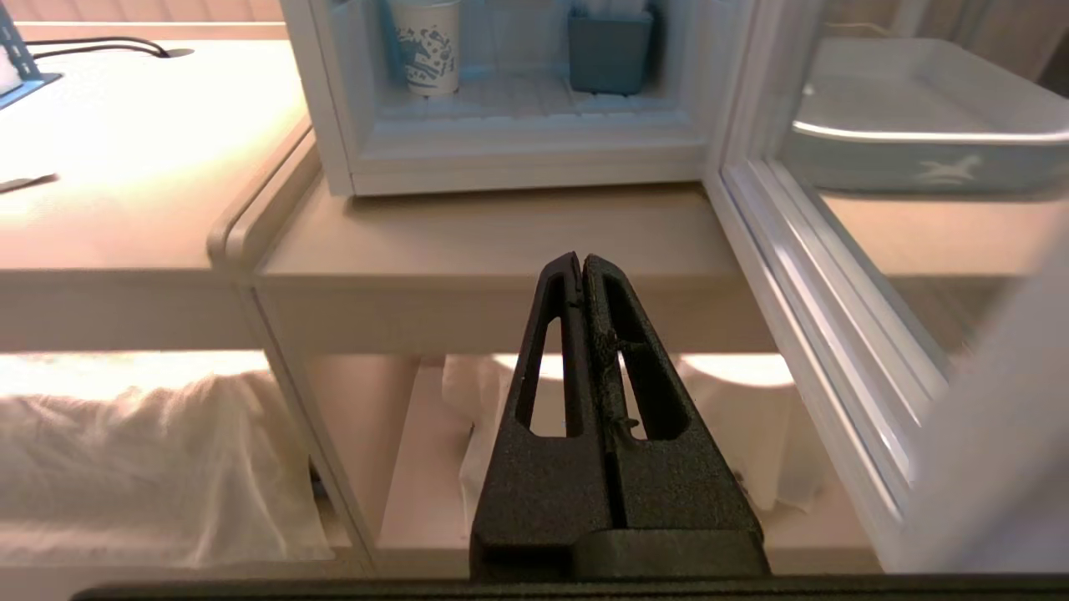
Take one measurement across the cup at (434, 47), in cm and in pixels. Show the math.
Physical span ≈ 5.9 cm
Edge pixels: (399, 47), (458, 47)
Span in the image = 458 - 399 = 59 px
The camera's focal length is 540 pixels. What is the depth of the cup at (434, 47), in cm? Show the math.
Depth = focal length × physical span / span in the image = 540 × 5.9 / 59 = 54.0 cm
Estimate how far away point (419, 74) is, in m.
0.55
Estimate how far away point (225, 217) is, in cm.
43.6
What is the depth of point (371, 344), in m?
0.48
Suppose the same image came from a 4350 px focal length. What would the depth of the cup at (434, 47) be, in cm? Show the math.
Depth = focal length × physical span / span in the image = 4350 × 5.9 / 59 = 435.0 cm
